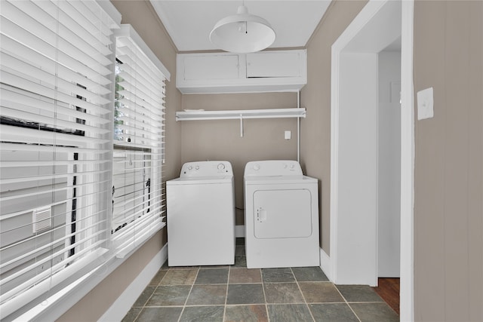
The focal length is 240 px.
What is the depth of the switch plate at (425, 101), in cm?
103.2
